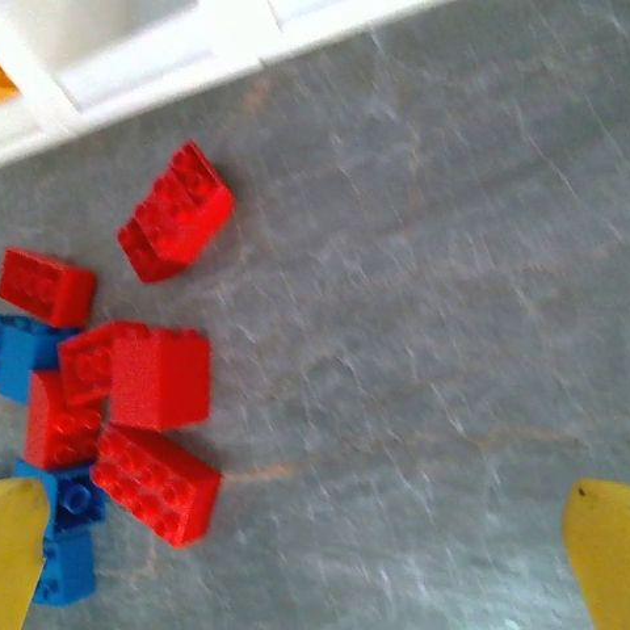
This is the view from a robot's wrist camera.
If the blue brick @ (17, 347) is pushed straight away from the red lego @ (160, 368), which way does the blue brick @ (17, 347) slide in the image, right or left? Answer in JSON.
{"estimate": "left"}

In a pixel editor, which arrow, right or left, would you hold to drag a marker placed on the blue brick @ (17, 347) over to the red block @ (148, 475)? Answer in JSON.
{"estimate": "right"}

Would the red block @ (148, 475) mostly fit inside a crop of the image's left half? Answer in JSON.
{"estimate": "yes"}

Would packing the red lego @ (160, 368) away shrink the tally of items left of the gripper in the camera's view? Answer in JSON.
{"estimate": "yes"}

